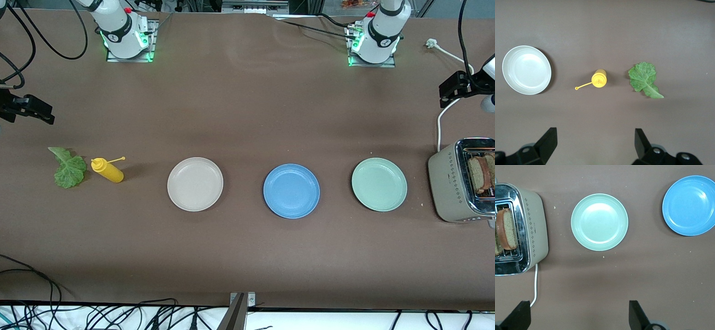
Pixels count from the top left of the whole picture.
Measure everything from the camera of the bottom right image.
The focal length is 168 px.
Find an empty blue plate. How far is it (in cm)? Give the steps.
Location: (692, 204)
Opposite edges: (692, 175), (692, 236)
Span in pixels = 236 − 175 = 61 px
Real span ≈ 19.9 cm
Depth = focal length × real span / span in pixels = 168 × 19.9 / 61 = 54.8 cm
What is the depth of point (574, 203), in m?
0.602
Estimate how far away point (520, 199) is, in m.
0.437
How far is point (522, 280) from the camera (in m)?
0.660
